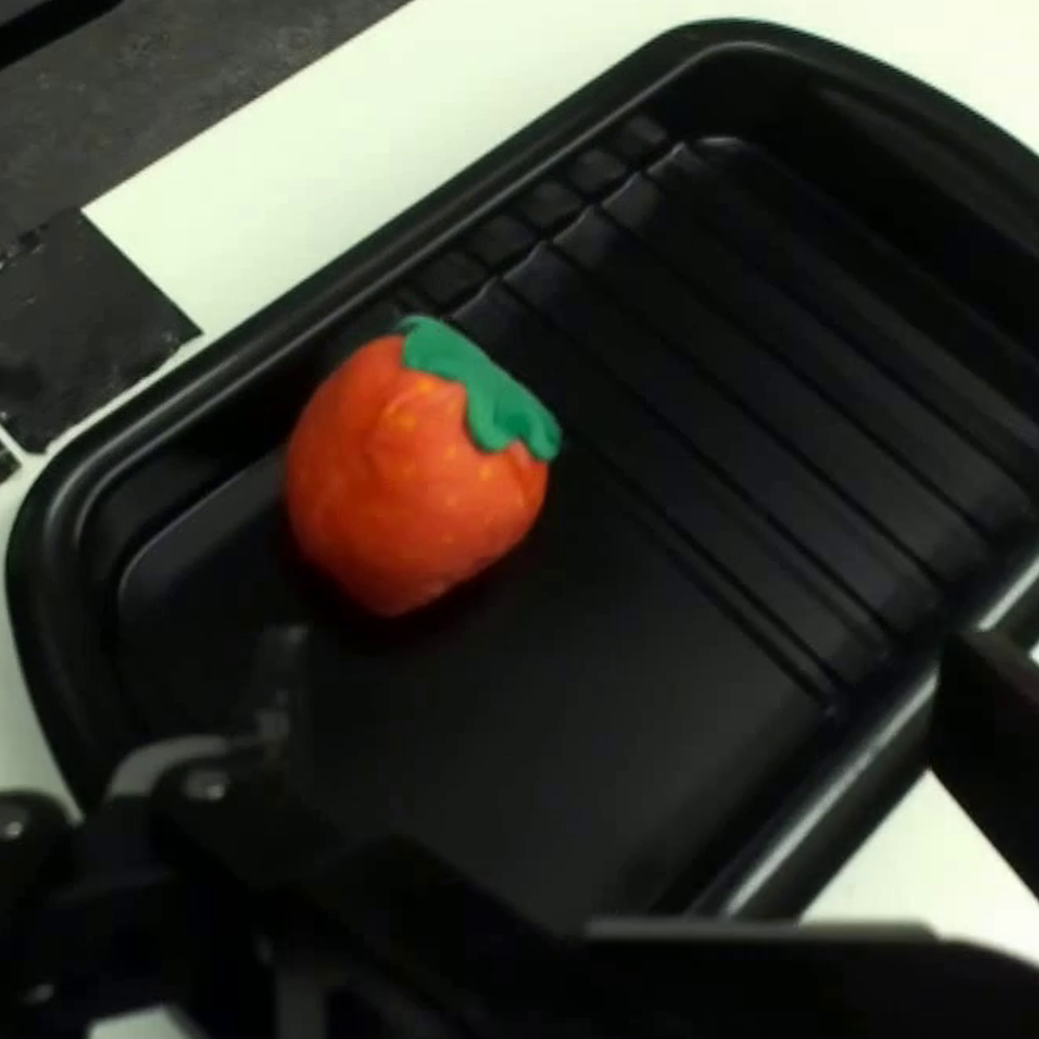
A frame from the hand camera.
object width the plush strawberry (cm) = 4.8
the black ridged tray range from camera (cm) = 26.9
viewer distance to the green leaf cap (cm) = 21.4
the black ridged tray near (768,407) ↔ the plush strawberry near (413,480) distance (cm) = 10.5
